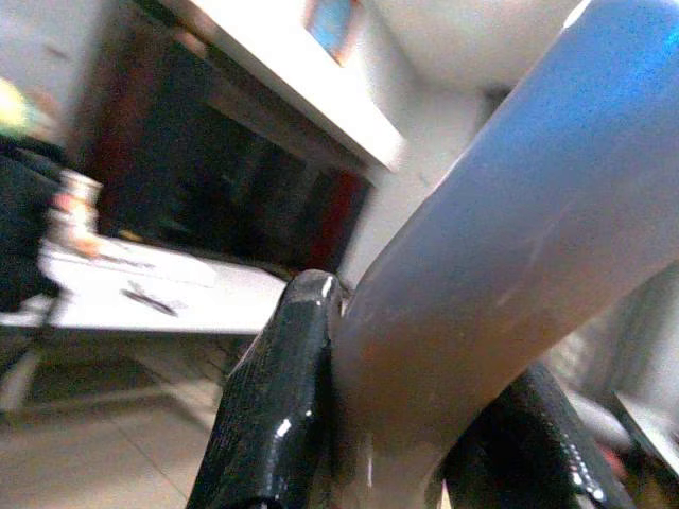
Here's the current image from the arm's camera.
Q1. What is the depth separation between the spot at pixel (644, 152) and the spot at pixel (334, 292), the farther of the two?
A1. 0.026 metres.

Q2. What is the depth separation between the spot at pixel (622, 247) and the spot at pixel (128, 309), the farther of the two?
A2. 0.802 metres.

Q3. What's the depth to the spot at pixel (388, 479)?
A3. 0.064 metres.

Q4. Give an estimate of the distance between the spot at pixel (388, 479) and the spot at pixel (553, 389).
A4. 0.027 metres.

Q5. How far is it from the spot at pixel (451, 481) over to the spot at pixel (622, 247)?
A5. 0.043 metres.

